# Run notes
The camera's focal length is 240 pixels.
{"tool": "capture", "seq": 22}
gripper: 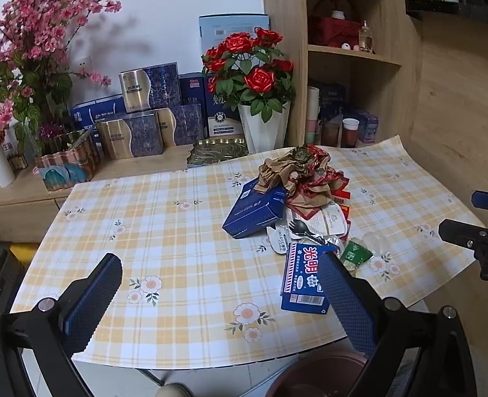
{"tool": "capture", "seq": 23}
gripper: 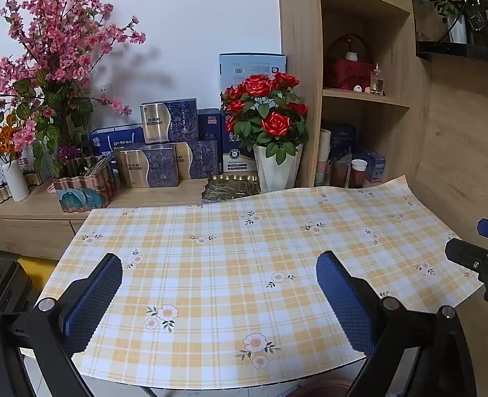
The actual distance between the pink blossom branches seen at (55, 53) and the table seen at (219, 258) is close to 37.0 inches.
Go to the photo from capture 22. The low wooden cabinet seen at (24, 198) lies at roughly 26.0 inches from the camera.
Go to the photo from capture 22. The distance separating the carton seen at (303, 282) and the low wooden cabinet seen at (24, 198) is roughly 40.0 inches.
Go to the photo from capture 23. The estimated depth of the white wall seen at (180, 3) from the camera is 29.5 inches.
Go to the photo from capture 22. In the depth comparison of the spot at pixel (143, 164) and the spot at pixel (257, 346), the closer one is the spot at pixel (257, 346).
